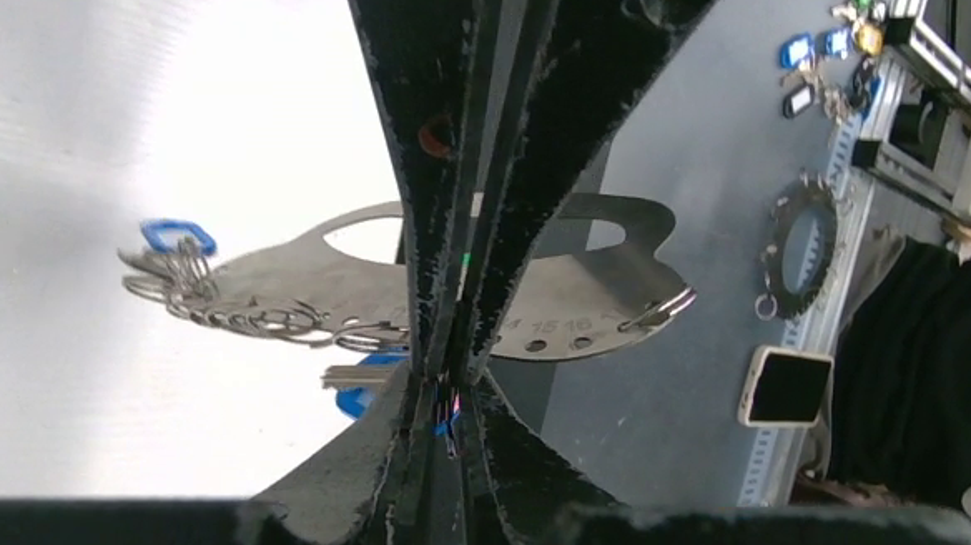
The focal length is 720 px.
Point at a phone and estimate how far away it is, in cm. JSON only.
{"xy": [785, 384], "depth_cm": 72.3}
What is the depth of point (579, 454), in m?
0.556
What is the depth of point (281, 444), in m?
0.390
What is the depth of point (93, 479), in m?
0.333
